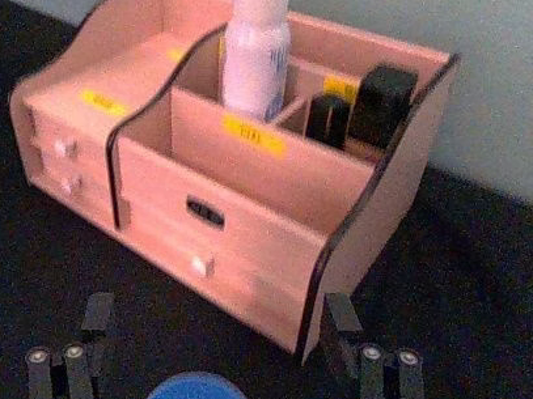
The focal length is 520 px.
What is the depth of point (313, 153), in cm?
32.2
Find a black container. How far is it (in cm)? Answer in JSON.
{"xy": [386, 104], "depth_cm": 29.9}
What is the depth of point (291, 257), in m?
0.293
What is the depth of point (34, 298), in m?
0.354
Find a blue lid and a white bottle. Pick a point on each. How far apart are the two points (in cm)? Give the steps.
Blue lid: at (194, 398), depth ≈ 24.4 cm
White bottle: at (258, 41), depth ≈ 32.8 cm
Gap in the image plane ≈ 19.2 cm
Depth gap = 32.8 − 24.4 = 8.4 cm
Distance = √(gap in the image plane² + depth gap²) = √(19.2² + 8.4²) = 21.0 cm
